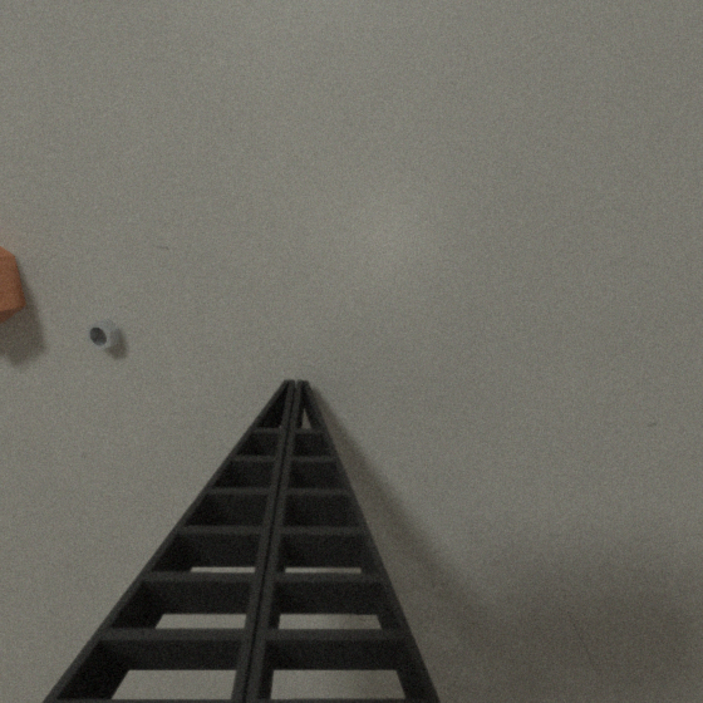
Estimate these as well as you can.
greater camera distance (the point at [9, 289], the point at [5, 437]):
The point at [5, 437].
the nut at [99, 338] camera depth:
14.7 centimeters.
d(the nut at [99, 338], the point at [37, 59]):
8.7 centimeters.
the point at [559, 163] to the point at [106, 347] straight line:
15.3 centimeters.
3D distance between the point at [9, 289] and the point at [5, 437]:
7.5 centimeters.
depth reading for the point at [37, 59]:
12.1 centimeters.
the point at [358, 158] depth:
11.1 centimeters.
